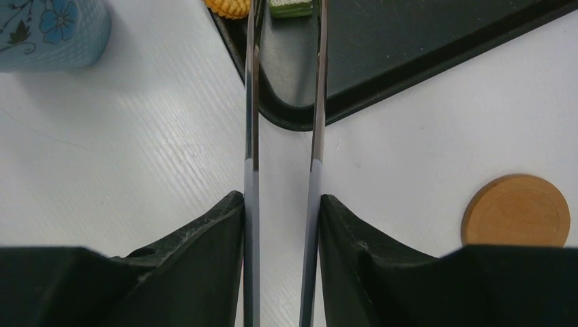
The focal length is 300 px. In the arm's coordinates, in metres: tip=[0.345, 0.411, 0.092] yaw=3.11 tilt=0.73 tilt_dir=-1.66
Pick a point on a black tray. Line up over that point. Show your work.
Black tray: at (400, 40)
Spot straight below the gripper: (277, 171)
Error right in the image ≈ 0.090 m
Error up in the image ≈ 0.098 m
Image right, in the arm's axes = (cos(yaw), sin(yaw)) = (cos(3.11), sin(3.11)) = (-1.000, 0.032)
Image up, in the arm's axes = (-sin(yaw), cos(yaw)) = (-0.032, -1.000)
Move = error right · image right + error up · image up = 0.090 · (-1.000, 0.032) + 0.098 · (-0.032, -1.000) = (-0.093, -0.095) m
New position = tip + move = (0.345, 0.411) + (-0.093, -0.095) = (0.252, 0.316) m
Length of the move = √((-0.093)² + (-0.095)²) = 0.133 m
Lined up before moving (within 0.02 m)? 0.133 ≥ 0.02, so no
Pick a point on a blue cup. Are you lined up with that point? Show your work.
Blue cup: at (54, 30)
Spot straight below the gripper: (277, 171)
Error right in the image ≈ -0.109 m
Error up in the image ≈ 0.081 m
Image right, in the arm's axes = (cos(yaw), sin(yaw)) = (cos(3.11), sin(3.11)) = (-1.000, 0.032)
Image up, in the arm's axes = (-sin(yaw), cos(yaw)) = (-0.032, -1.000)
Move = error right · image right + error up · image up = -0.109 · (-1.000, 0.032) + 0.081 · (-0.032, -1.000) = (0.106, -0.084) m
New position = tip + move = (0.345, 0.411) + (0.106, -0.084) = (0.451, 0.327) m
Length of the move = √(0.106² + (-0.084)²) = 0.135 m
Lined up (within 0.02 m)? 0.135 ≥ 0.02, so no
